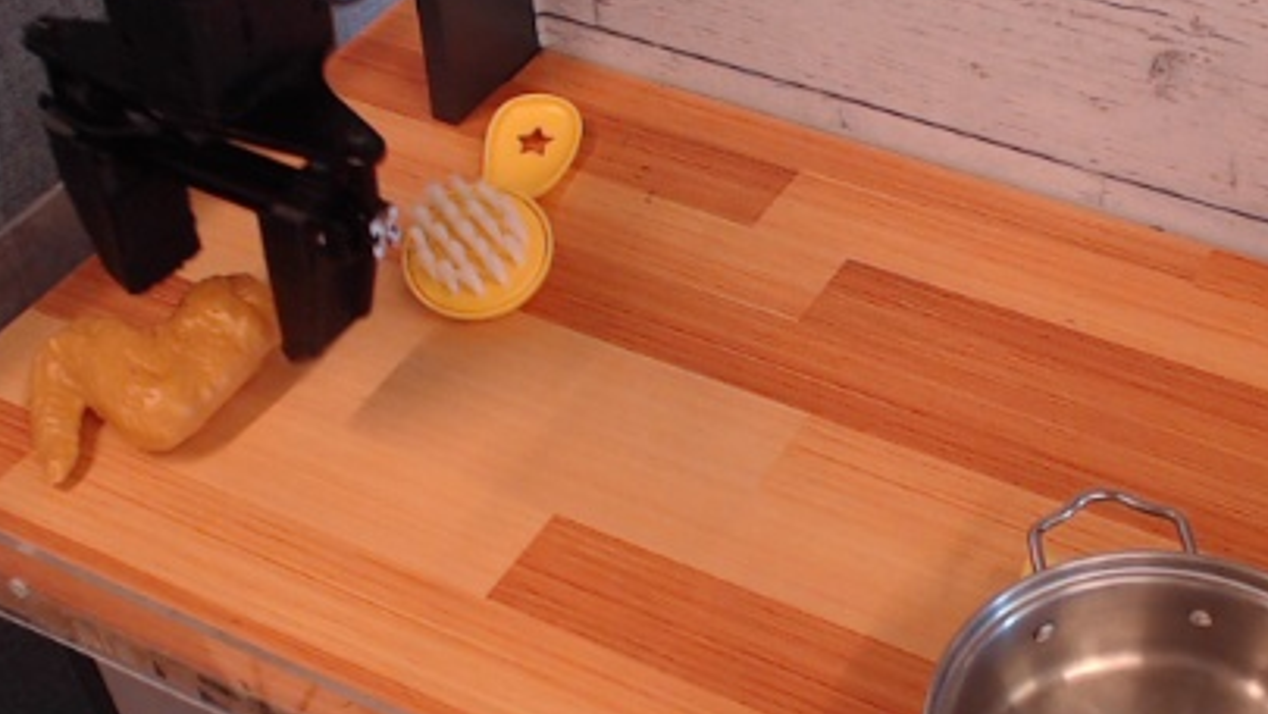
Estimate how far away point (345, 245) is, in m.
0.456
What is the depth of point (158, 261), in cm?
49.8
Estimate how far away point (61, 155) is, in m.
0.466
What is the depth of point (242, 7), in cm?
43.1
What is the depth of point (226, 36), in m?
0.429
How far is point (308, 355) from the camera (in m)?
0.475
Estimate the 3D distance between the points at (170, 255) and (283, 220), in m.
0.076
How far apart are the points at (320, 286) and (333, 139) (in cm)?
3.8
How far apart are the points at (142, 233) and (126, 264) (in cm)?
0.9
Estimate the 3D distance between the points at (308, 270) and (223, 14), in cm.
6.1
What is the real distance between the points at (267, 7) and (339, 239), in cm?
5.5
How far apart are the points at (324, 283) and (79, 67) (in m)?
0.076
